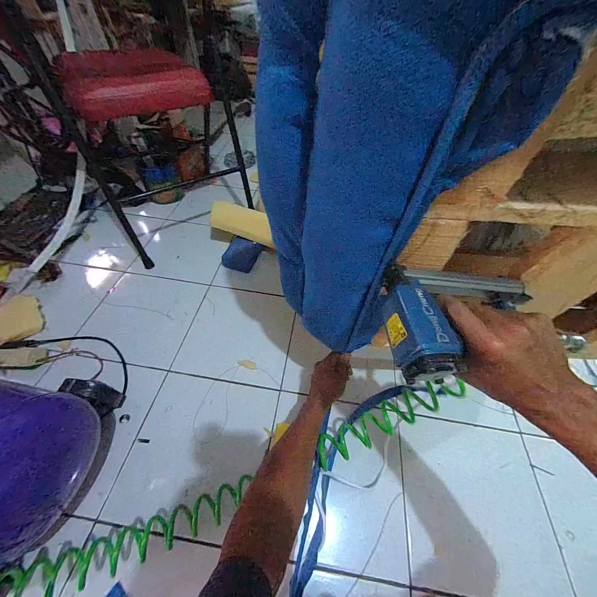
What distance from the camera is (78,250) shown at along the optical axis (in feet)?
2.882

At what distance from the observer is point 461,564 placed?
467 mm

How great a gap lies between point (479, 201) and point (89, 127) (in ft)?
4.325

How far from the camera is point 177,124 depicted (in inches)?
47.67

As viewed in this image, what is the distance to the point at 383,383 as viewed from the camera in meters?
0.650

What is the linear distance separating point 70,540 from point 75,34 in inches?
53.38

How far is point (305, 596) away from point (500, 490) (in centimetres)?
44.8

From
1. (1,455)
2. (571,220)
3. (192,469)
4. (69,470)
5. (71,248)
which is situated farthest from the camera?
(71,248)

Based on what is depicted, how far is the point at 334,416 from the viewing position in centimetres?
61.9

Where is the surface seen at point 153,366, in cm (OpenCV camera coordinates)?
(-37.7, 17.6, 65.8)

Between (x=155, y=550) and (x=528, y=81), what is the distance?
0.788m

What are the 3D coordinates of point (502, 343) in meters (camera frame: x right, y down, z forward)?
(0.178, 0.039, 0.221)

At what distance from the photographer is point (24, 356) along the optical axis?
610 mm

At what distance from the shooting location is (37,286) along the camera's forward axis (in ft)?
2.487

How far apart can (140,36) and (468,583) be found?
7.501 ft

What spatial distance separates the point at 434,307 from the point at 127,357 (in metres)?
0.738

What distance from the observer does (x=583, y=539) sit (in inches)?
18.80

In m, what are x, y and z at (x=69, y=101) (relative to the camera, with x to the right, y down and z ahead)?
(-0.786, -0.677, 0.873)

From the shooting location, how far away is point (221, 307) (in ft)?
2.564

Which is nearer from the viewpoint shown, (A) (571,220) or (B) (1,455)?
(A) (571,220)

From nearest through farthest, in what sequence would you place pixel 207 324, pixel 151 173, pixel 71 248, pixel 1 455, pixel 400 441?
1. pixel 1 455
2. pixel 400 441
3. pixel 207 324
4. pixel 71 248
5. pixel 151 173

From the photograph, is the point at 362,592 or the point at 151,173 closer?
the point at 362,592

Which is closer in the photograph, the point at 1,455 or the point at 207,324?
the point at 1,455
